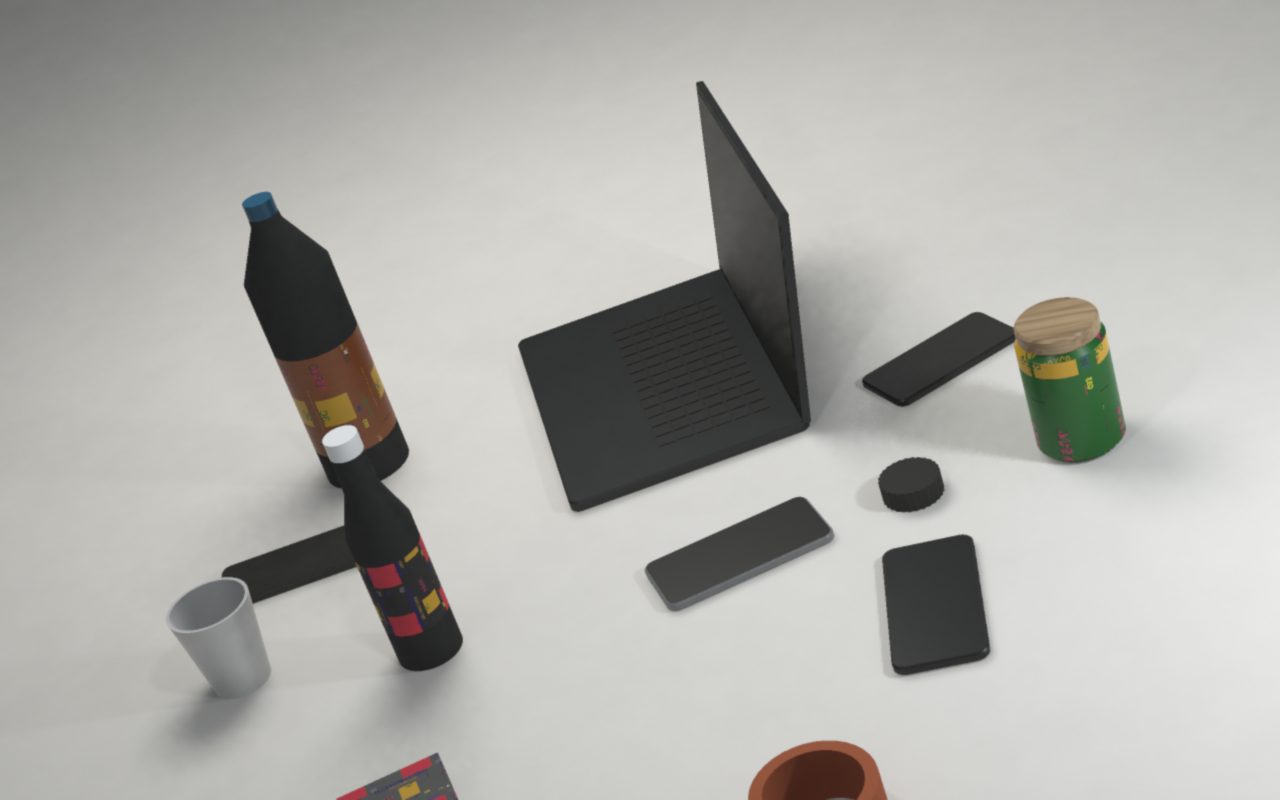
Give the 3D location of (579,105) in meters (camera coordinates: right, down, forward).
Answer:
(-0.079, -0.386, 2.865)

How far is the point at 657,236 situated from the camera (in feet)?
8.134

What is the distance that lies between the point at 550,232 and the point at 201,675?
784 mm

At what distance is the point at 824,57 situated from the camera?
2.768 m

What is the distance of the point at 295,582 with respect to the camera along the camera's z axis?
206.9 cm

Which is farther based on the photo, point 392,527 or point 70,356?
point 70,356

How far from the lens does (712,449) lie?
204.7 cm

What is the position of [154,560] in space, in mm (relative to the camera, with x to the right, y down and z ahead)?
(-487, 161, 2193)

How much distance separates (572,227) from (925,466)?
77.5 centimetres

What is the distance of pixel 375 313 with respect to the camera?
2.520 metres

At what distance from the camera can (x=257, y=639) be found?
6.364ft

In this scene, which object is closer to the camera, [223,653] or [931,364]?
[223,653]

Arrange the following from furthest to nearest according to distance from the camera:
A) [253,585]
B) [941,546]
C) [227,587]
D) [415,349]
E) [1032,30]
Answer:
[1032,30], [415,349], [253,585], [227,587], [941,546]

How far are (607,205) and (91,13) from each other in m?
1.625

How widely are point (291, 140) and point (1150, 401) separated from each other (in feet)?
4.947

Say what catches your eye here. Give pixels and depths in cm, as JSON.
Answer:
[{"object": "phone", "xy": [934, 605], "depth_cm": 176.3}]

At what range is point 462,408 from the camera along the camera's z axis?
2274mm

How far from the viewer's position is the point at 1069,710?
1626 millimetres
